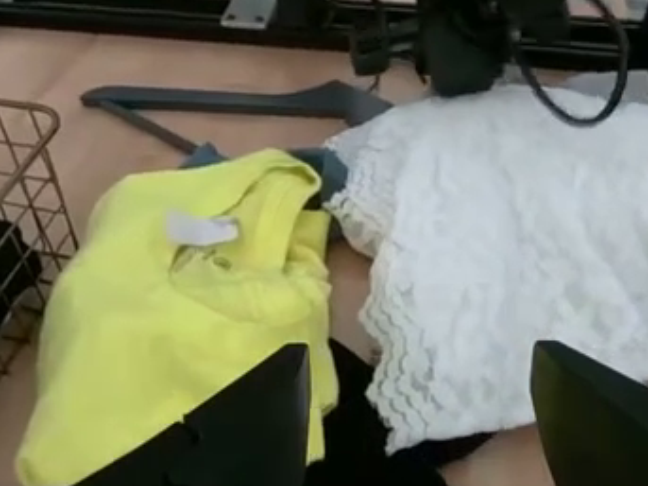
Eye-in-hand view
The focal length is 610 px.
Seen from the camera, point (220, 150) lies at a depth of 567 mm.
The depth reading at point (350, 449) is 363 mm.
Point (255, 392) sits 84 mm from the camera.
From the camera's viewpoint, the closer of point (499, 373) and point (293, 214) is point (499, 373).
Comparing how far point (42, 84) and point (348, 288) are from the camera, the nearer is point (348, 288).
